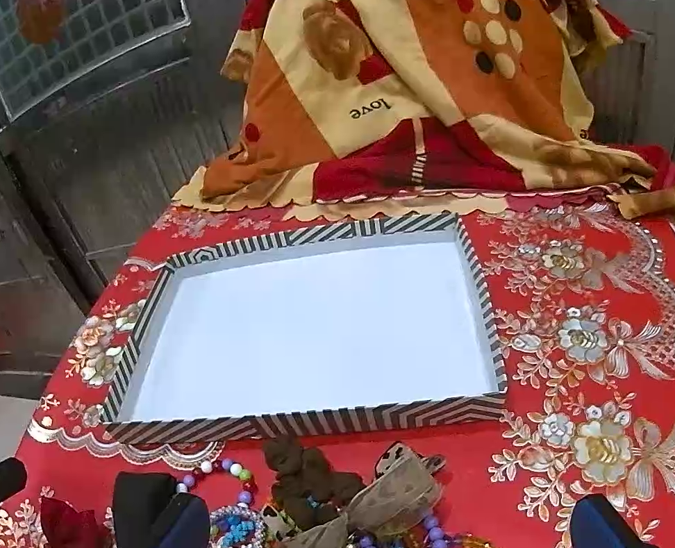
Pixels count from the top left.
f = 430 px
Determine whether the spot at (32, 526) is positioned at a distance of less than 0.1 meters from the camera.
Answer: nope
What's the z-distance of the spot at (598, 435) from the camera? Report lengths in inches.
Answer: Roughly 9.9 inches.
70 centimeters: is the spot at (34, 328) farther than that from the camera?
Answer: yep
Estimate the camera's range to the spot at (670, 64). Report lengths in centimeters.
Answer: 54.4 centimeters, roughly.
